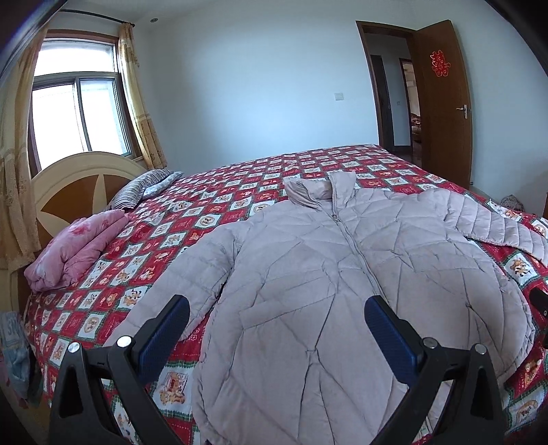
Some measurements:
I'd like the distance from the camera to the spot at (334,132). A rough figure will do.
213 centimetres
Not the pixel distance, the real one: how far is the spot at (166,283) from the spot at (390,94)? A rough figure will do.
460 centimetres
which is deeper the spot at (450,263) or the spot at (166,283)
the spot at (166,283)
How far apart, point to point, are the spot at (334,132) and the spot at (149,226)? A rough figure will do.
215 centimetres
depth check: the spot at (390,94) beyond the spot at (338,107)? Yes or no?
yes
